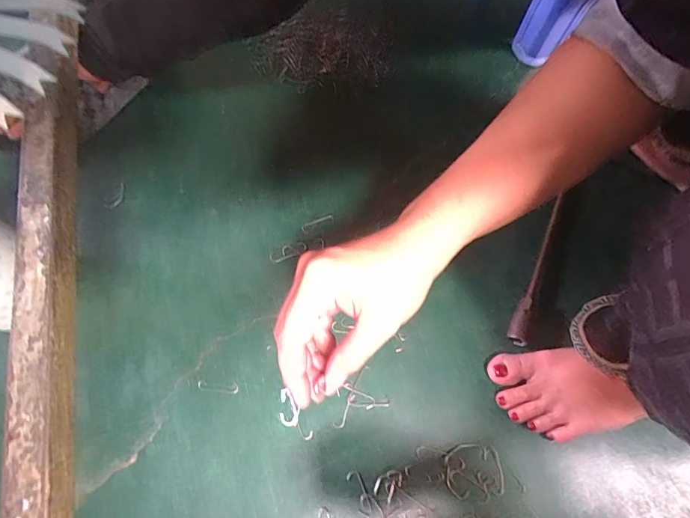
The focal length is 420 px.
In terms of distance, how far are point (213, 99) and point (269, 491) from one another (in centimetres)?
47.1

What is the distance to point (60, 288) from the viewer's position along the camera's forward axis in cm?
31.0

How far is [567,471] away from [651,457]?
87 mm

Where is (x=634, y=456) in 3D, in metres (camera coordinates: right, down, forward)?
(0.292, 0.199, 0.421)

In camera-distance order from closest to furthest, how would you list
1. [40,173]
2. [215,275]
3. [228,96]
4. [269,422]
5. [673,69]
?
[673,69], [40,173], [269,422], [215,275], [228,96]

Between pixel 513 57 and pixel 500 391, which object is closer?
pixel 500 391

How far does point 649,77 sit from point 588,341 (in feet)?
0.698

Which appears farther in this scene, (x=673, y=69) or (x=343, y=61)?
(x=343, y=61)

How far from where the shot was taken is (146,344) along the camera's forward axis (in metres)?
0.449

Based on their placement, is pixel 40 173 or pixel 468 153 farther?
pixel 40 173

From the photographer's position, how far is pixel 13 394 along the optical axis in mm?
277

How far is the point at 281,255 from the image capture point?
1.598ft

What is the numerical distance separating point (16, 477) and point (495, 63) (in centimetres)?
69.4

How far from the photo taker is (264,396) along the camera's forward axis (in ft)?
1.422

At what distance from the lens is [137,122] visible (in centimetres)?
55.2

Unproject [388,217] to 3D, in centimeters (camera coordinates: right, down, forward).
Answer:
(5.2, -5.1, 50.7)

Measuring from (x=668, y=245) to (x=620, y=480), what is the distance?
1.165ft

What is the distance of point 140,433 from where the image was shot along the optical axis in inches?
16.56

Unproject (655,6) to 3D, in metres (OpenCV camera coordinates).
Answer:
(0.166, -0.135, 0.224)

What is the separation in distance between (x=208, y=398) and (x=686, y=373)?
395mm

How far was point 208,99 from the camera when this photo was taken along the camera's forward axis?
1.797 ft

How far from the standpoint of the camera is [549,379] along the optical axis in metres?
0.424

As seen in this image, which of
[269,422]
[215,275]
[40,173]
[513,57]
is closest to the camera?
[40,173]
